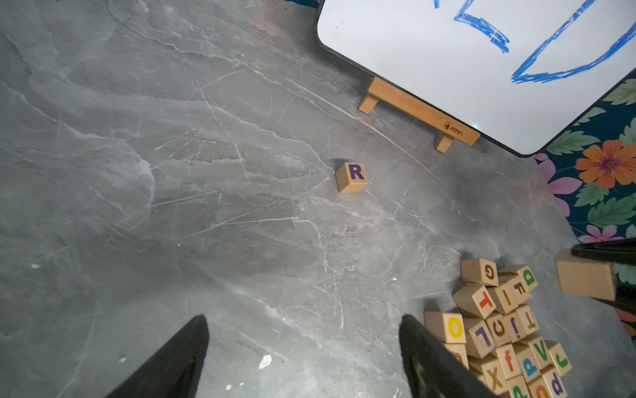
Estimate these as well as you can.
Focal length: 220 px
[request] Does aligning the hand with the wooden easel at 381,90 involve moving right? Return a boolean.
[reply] True
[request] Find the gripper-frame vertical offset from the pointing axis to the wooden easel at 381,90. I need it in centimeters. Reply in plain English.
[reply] The up/down move of the end effector in its own frame that lines it up with the wooden easel at 381,90 is 7.6 cm up.
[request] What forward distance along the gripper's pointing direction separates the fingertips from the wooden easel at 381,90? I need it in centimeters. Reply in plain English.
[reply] The gripper's remaining advance to be level with the wooden easel at 381,90 is 29.7 cm.
